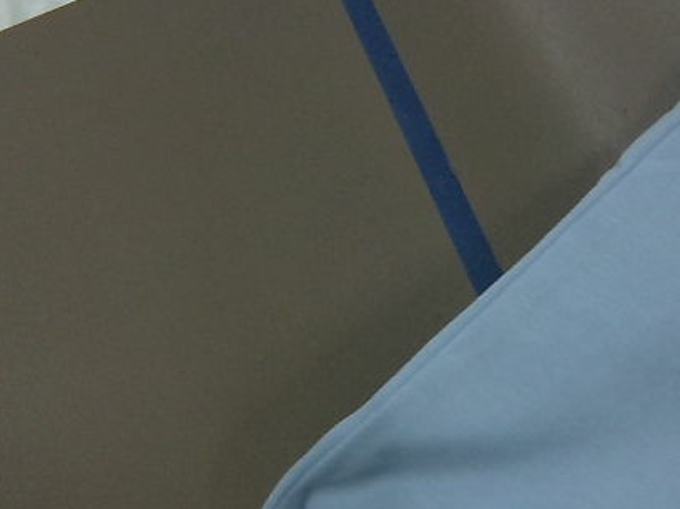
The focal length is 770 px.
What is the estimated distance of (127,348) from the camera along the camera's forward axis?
10.06 inches

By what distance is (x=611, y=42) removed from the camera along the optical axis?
0.265 m

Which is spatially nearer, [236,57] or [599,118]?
[599,118]

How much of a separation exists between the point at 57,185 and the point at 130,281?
5.0 cm

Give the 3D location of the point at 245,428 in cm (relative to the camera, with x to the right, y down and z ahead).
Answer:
(-2.9, 5.4, 23.9)

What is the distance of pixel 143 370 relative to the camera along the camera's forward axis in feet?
0.826

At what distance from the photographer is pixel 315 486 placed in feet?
0.742

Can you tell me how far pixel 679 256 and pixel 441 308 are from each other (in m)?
0.074

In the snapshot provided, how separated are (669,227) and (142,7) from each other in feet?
0.695

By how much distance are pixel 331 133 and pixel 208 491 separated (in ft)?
0.411

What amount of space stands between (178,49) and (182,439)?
14.7 centimetres

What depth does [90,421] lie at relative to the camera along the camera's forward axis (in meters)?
0.249

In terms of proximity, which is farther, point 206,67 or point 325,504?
point 206,67

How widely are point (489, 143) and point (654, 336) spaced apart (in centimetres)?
8.2

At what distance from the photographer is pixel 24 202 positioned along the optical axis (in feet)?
0.929

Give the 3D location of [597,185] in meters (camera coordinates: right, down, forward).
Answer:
(0.083, -0.022, 0.247)

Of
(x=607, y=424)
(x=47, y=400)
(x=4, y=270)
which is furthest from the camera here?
(x=4, y=270)

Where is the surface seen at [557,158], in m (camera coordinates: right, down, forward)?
(0.072, -0.031, 0.253)

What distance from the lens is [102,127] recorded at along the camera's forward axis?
0.949 feet

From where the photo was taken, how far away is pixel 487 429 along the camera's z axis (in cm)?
22.5

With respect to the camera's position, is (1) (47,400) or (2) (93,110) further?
(2) (93,110)

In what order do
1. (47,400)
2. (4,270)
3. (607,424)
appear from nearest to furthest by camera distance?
(607,424), (47,400), (4,270)

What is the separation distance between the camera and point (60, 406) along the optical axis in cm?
25.2
